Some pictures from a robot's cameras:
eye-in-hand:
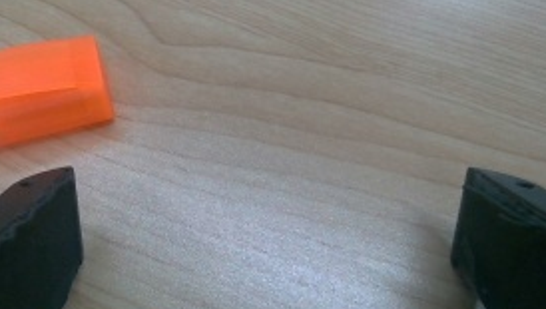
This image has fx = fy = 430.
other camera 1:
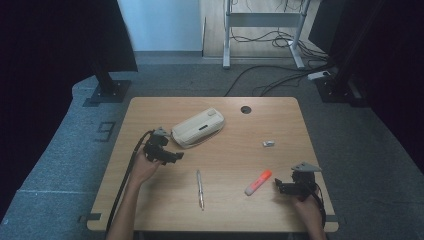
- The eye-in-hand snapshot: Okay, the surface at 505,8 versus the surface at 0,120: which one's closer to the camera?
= surface at 0,120
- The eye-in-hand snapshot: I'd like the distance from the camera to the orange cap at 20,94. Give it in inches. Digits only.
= 3.9
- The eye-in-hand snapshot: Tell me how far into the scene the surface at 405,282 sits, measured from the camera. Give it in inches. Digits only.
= 4.1
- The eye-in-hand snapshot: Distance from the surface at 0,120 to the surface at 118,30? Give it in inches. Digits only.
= 1.9
